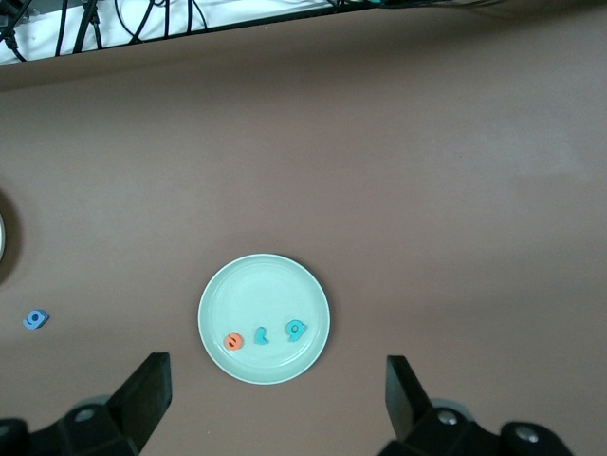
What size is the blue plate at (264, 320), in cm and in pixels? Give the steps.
Actual span ≈ 19.8 cm
Edge pixels: (198, 319), (329, 319)
Span in the image = 329 - 198 = 131 px
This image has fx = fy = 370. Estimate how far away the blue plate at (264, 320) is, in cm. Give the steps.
Distance from the camera = focal length * actual span / span in the image = 370 * 19.8 / 131 = 55.9 cm
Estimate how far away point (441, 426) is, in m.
0.100
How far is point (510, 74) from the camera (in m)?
0.555
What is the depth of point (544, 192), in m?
0.558
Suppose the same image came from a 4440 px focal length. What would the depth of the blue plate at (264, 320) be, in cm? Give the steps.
Distance from the camera = focal length * actual span / span in the image = 4440 * 19.8 / 131 = 671.1 cm
